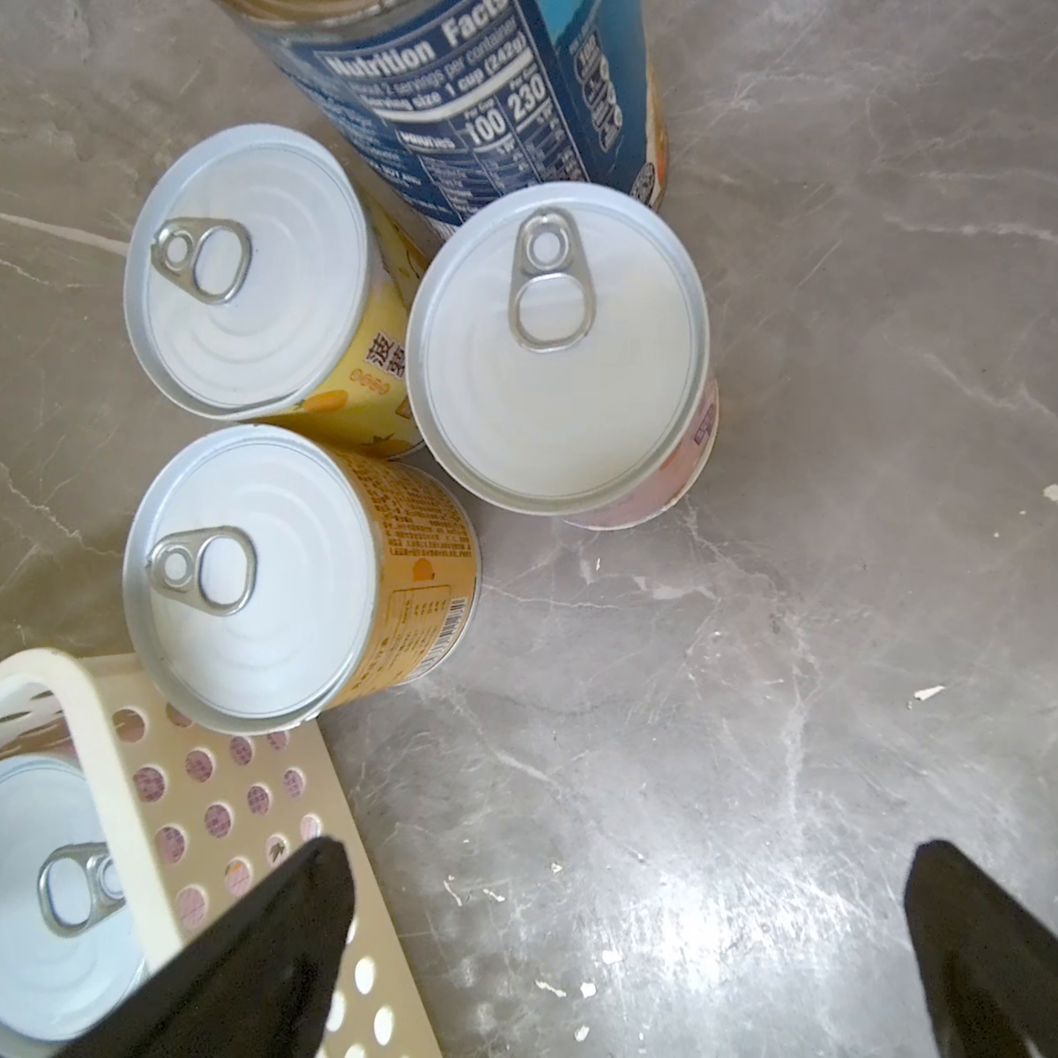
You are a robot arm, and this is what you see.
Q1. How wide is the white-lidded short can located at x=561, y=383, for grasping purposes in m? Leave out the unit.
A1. 0.076

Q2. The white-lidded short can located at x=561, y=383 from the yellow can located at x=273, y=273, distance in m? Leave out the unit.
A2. 0.087

